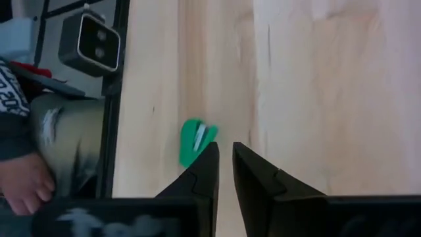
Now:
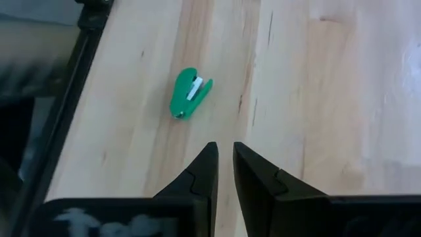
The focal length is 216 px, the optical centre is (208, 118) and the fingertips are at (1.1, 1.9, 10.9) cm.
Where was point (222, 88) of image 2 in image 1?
[227, 131]
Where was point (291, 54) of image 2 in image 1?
[297, 70]
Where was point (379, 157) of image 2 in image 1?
out of view
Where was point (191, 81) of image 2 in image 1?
[195, 131]
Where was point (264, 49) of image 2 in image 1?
[266, 73]
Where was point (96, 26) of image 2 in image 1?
[115, 92]
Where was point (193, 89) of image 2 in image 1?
[198, 138]
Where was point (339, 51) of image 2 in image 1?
[358, 49]
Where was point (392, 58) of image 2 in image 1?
out of view
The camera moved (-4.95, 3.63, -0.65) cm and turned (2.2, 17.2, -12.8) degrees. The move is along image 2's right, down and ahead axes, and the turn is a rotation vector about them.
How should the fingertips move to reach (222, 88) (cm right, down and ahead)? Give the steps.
In image 1: (227, 131)
Lens distortion: small
With the camera's turn undone = (227, 131) rotated by (-2.2, -17.2, 12.8) degrees = (157, 136)
Shift in x = 157 - 222 = -65 px
Pixels from centre = 157 - 208 = -51 px
Depth = (focal length * move right - pixels from centre * move ahead) / shift = (216 * (-4.95) - (-51) * (-0.65)) / (-65) = (-1069.2 - 33.15) / (-65) = -1102.35 / (-65) = 17.0 cm
Right of the camera = (x - centre x) * depth / focal length = (222 - 208) * 17.0 / 216 = 1.1 cm
Down from the camera = (y - centre y) * depth / focal length = (88 - 118) * 17.0 / 216 = -2.4 cm
Offset = (right, down, depth) - fingertips = (1.1, -2.4, 17.0) - (1.1, 1.9, 10.9) = (0.0, -4.3, 6.1) cm
Between the fingers? no
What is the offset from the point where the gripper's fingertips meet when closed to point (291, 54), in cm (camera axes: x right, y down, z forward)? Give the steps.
In image 1: (297, 70)
Lens distortion: small
With the camera's turn undone = (297, 70) rotated by (-2.2, -17.2, 12.8) degrees = (234, 94)
Shift in x = 234 - 291 = -57 px
Pixels from centre = 234 - 208 = 26 px
Depth = (focal length * move right - pixels from centre * move ahead) / shift = (216 * (-4.95) - 26 * (-0.65)) / (-57) = (-1069.2 - (-16.9)) / (-57) = -1052.3 / (-57) = 18.5 cm
Right of the camera = (x - centre x) * depth / focal length = (291 - 208) * 18.5 / 216 = 7.1 cm
Down from the camera = (y - centre y) * depth / focal length = (54 - 118) * 18.5 / 216 = -5.5 cm
Offset = (right, down, depth) - fingertips = (7.1, -5.5, 18.5) - (1.1, 1.9, 10.9) = (6.0, -7.4, 7.6) cm
Between the fingers? no
